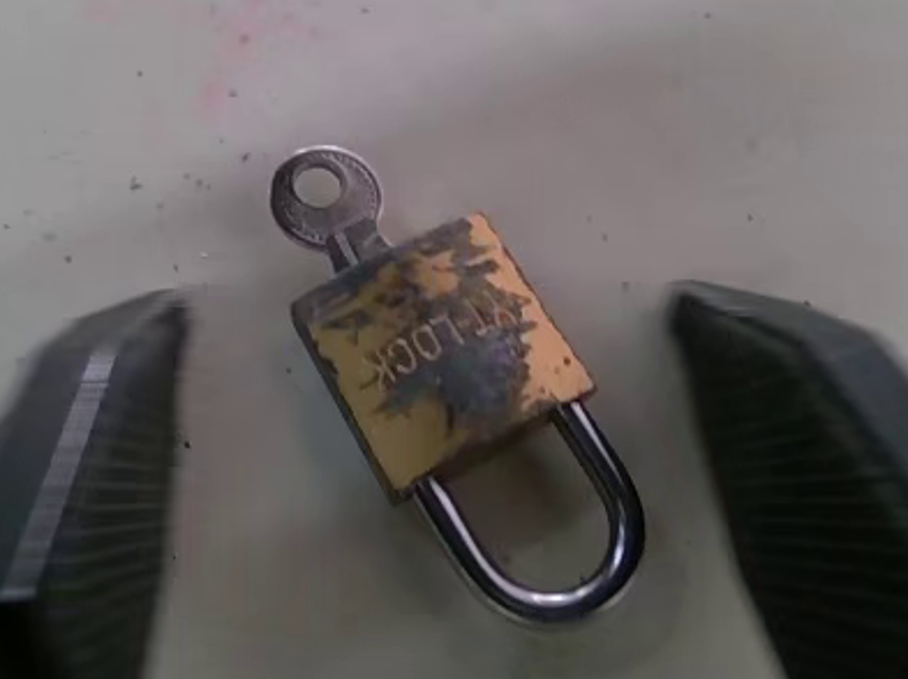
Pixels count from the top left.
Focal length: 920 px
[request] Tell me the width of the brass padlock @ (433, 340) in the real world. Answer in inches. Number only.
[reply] 0.9
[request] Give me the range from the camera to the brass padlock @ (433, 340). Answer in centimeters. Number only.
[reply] 9.5
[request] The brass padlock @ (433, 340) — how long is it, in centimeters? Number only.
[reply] 6.0
